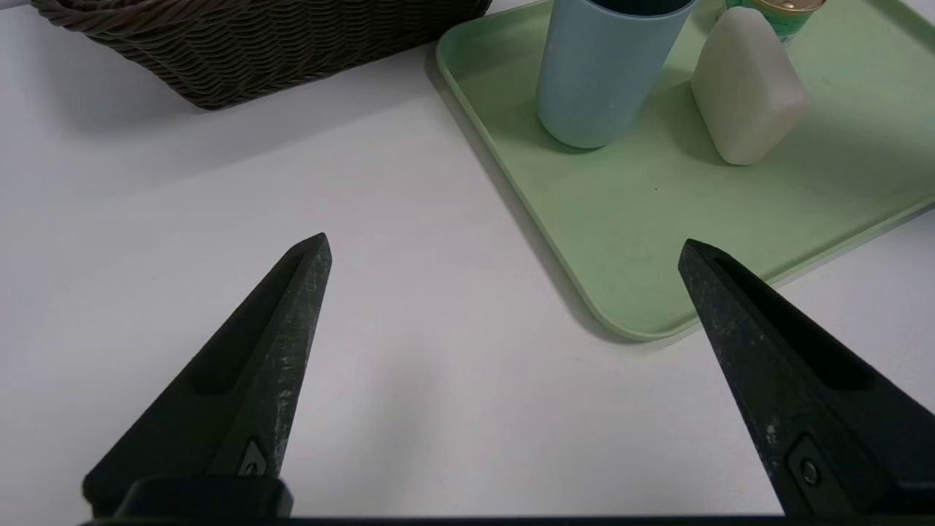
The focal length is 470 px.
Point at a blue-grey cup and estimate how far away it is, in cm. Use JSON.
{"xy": [611, 35], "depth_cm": 23.0}
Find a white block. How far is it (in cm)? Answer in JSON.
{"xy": [748, 88], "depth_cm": 27.9}
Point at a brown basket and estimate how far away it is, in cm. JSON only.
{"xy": [231, 50], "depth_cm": 27.5}
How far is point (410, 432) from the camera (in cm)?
23.4
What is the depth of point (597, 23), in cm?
22.8
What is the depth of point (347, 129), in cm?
31.9
